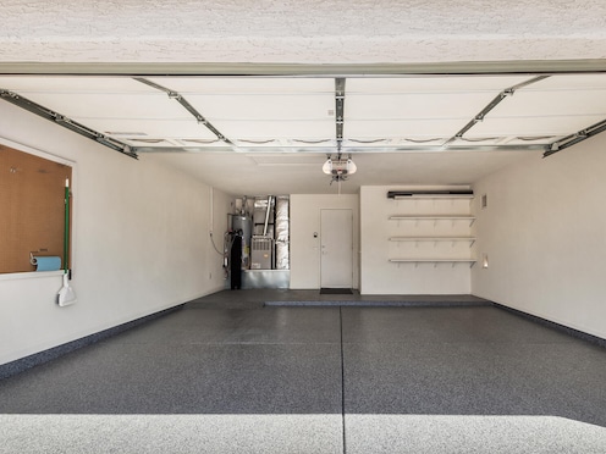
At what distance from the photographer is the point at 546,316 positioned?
3948mm

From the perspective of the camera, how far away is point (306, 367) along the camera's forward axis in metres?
2.75

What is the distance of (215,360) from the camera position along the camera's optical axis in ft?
9.96

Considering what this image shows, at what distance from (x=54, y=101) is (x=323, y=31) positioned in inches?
94.4

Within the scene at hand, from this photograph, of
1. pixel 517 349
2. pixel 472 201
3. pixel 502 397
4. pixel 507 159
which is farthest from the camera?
pixel 472 201

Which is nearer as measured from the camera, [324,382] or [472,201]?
[324,382]

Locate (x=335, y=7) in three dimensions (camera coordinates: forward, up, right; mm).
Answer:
(1473, 949, 150)

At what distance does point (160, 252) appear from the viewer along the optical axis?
5143 millimetres

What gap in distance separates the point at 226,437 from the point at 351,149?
305 centimetres

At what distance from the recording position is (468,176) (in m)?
5.71

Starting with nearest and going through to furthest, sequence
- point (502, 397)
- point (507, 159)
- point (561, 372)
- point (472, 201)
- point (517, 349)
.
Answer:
point (502, 397) → point (561, 372) → point (517, 349) → point (507, 159) → point (472, 201)

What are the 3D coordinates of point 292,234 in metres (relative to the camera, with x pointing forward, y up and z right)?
(7.87, -0.20, -0.20)

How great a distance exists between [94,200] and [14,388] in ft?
6.33

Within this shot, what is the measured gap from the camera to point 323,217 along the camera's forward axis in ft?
25.7

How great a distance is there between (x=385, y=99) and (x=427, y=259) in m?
4.58

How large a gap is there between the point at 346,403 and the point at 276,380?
646mm

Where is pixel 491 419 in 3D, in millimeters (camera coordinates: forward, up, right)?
(1798, -1118, 1100)

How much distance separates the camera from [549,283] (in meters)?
3.92

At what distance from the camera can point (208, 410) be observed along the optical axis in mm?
2067

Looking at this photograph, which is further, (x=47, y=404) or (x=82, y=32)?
(x=47, y=404)

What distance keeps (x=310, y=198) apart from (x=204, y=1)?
6.41 m

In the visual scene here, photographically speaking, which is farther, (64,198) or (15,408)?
(64,198)

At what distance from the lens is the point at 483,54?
64.3 inches
